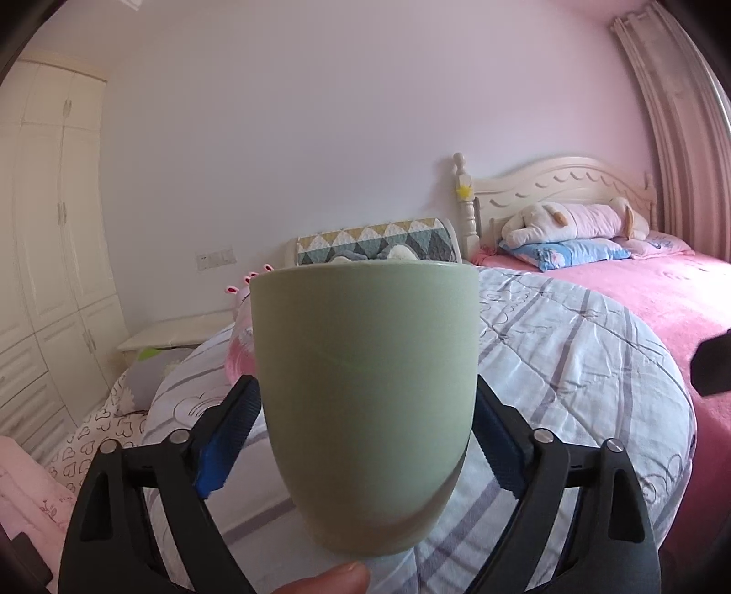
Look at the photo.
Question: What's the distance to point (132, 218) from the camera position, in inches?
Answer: 52.4 inches, roughly.

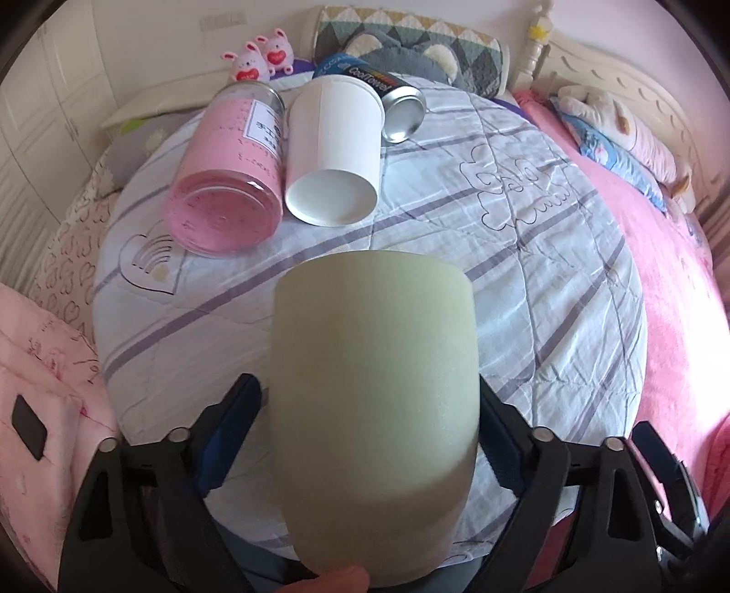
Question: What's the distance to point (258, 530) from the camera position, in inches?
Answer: 3.7 inches, roughly.

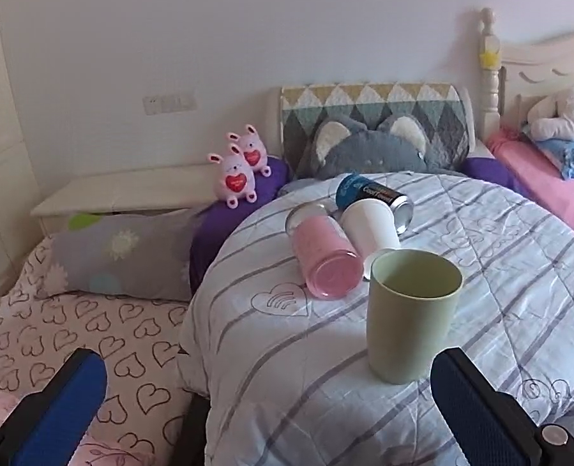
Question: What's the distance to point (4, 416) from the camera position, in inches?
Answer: 22.1 inches, roughly.

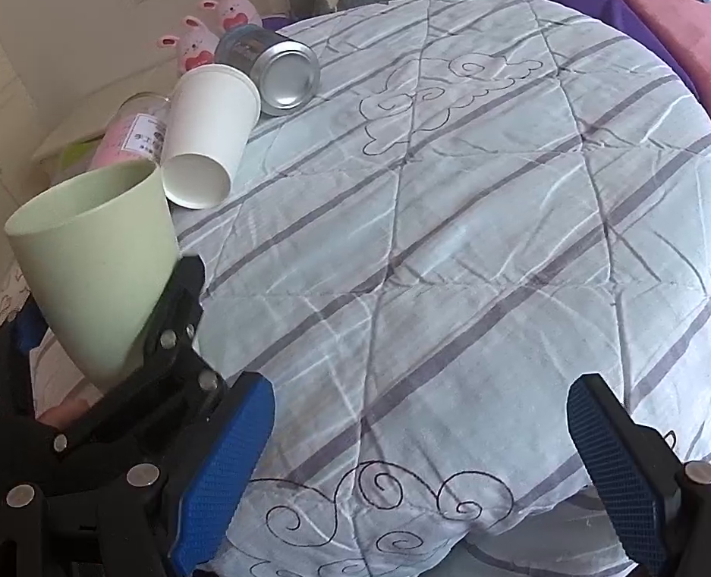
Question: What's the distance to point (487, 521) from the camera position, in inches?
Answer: 6.6 inches, roughly.

